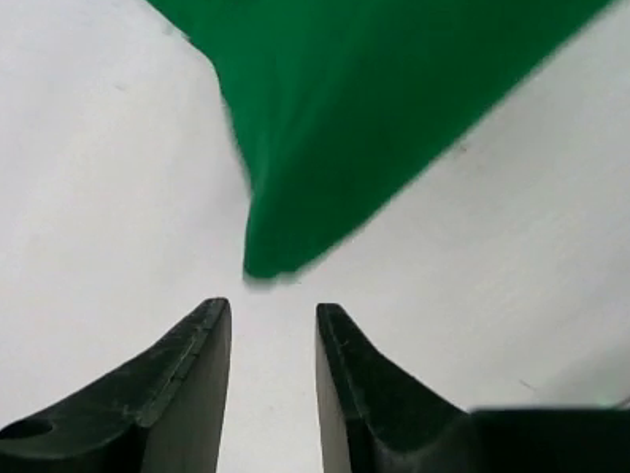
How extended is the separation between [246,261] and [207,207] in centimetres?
2.8

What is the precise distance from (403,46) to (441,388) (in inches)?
5.92

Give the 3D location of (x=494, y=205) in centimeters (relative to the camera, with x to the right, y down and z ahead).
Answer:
(6.4, -1.1, 22.4)

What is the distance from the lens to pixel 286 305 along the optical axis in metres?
0.263

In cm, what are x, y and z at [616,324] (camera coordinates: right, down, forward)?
(11.8, 3.5, 24.5)

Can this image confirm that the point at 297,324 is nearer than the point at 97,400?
No

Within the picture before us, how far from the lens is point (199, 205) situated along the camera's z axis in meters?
0.242

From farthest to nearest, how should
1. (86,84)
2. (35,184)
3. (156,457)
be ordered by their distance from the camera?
(35,184)
(86,84)
(156,457)

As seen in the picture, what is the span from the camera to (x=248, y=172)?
0.759ft

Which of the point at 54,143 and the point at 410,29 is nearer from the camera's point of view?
the point at 410,29

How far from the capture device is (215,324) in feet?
0.425

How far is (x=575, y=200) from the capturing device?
21.9 cm

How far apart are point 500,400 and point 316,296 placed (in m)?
0.096

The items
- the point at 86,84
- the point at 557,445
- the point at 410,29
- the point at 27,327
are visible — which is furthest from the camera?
the point at 27,327

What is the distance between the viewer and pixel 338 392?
96 millimetres

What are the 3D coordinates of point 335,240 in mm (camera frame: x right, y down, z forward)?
(8, 2, 242)

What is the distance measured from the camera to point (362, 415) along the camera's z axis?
0.081 metres

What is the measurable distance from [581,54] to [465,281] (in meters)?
0.092

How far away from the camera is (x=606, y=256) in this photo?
0.752 feet

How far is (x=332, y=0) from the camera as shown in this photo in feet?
0.640

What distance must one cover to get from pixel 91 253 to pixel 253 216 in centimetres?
7.7

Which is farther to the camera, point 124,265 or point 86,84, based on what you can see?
point 124,265

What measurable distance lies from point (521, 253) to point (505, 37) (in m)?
0.080
